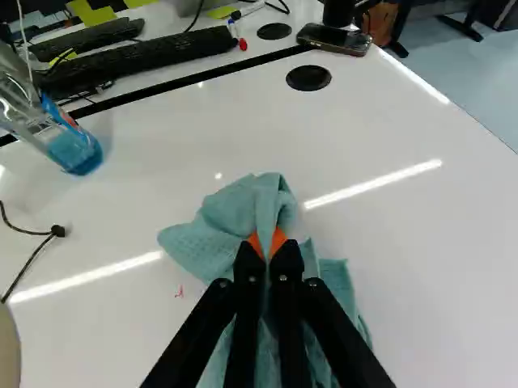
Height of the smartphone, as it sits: 0.7 inches
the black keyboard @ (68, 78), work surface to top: 1.5 inches
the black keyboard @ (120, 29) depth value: 21.7 inches
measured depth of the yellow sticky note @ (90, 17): 16.1 inches
